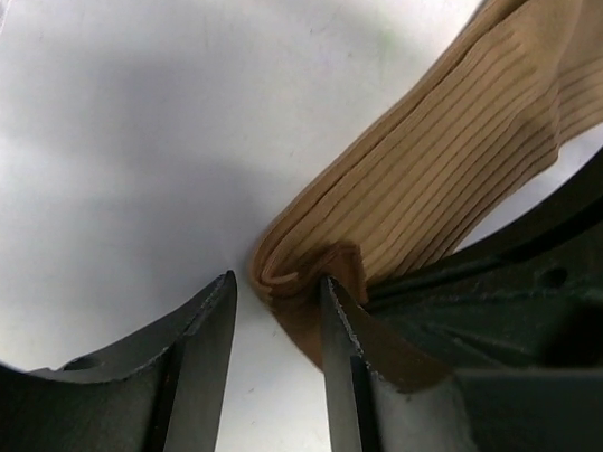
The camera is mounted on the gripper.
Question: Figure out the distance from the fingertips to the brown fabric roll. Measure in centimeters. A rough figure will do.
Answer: That's about 14 centimeters.

